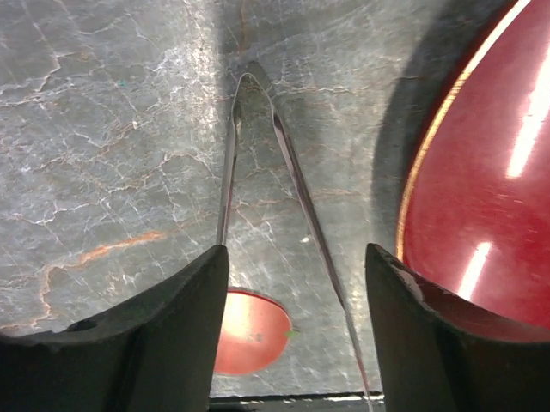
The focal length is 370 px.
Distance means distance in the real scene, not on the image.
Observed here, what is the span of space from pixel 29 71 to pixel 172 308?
0.450 ft

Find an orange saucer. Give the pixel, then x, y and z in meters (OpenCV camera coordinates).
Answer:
(252,330), at (-0.015, 0.084, 0.253)

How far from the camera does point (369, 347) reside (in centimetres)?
26.6

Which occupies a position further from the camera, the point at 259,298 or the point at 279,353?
the point at 279,353

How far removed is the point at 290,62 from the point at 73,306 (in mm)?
201

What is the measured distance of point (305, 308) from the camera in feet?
0.800

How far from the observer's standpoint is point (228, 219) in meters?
0.205

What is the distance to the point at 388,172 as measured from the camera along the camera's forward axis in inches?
7.42

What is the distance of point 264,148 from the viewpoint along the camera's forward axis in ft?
0.597

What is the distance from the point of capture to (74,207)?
0.660ft

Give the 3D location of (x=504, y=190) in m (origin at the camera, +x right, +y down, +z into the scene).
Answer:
(0.122, -0.008, 0.190)

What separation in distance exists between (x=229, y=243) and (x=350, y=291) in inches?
3.31

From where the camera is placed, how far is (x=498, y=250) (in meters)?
0.212

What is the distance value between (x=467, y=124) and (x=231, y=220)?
0.129 metres

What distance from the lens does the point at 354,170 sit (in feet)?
0.616

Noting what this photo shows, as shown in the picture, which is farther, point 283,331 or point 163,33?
point 283,331

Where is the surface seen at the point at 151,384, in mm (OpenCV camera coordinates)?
(-24, 35, 73)
